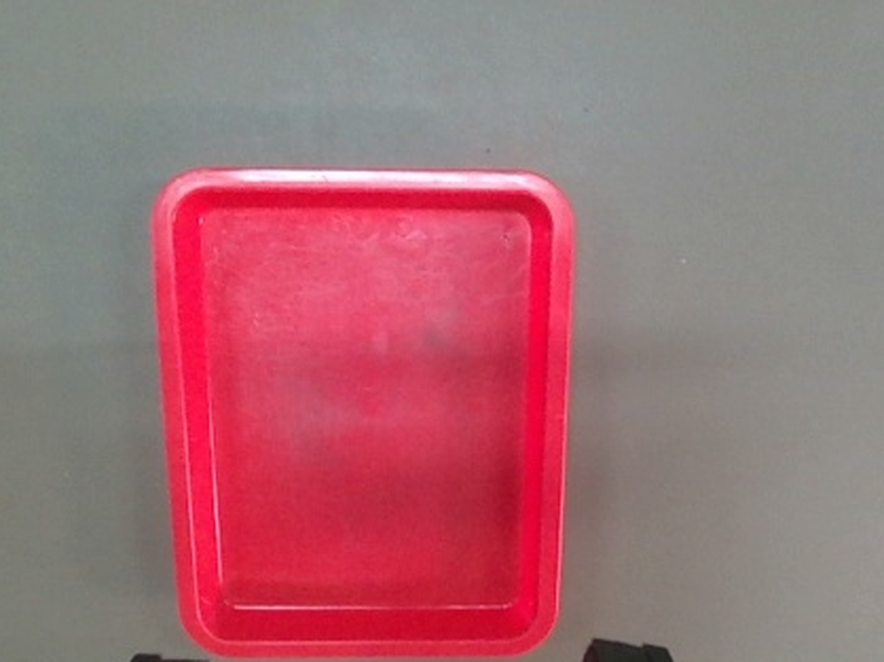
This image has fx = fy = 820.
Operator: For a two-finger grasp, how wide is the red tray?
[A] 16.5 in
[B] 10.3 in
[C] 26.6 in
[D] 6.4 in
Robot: B
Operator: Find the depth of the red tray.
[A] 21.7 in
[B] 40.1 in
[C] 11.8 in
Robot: A
